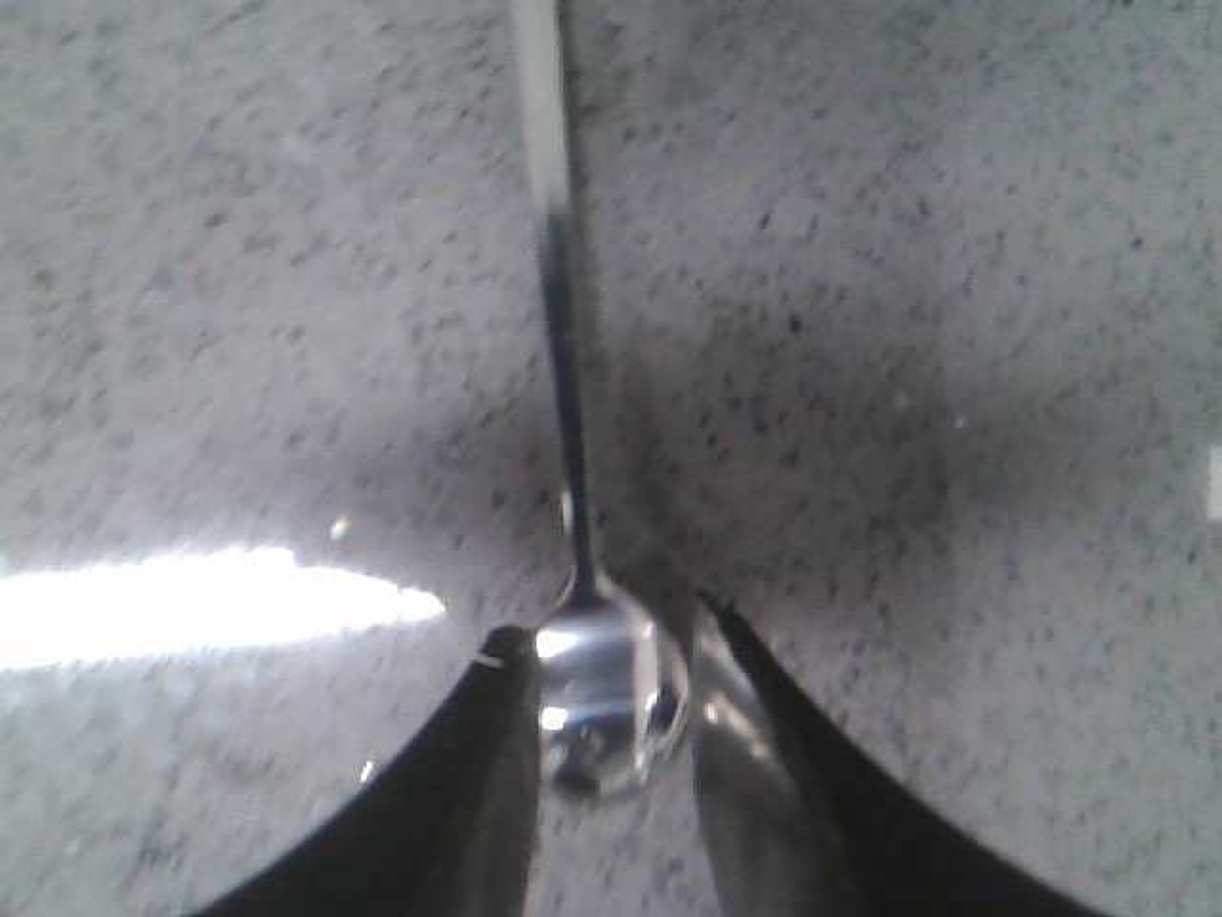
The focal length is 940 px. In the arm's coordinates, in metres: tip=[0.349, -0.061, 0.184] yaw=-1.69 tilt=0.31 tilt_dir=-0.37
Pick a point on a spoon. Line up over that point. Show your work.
Spoon: at (613, 667)
Where the gripper would land: (598, 577)
Gap right in the image: about 0.002 m
Gap up in the image: about -0.018 m
Image right, in the arm's axes = (cos(yaw), sin(yaw)) = (cos(-1.69), sin(-1.69)) = (-0.119, -0.993)
Image up, in the arm's axes = (-sin(yaw), cos(yaw)) = (0.993, -0.119)
Move = gap right * image right + gap up * image up = 0.002 * (-0.119, -0.993) + (-0.018) * (0.993, -0.119) = (-0.018, 0.000) m
Target = tip + move = (0.349, -0.061) + (-0.018, 0.000) = (0.331, -0.061) m
Distance to move = sqrt((-0.018)^2 + 0.000^2) = 0.018 m
Already lined up (within 0.02 m)? 0.018 < 0.02, so yes
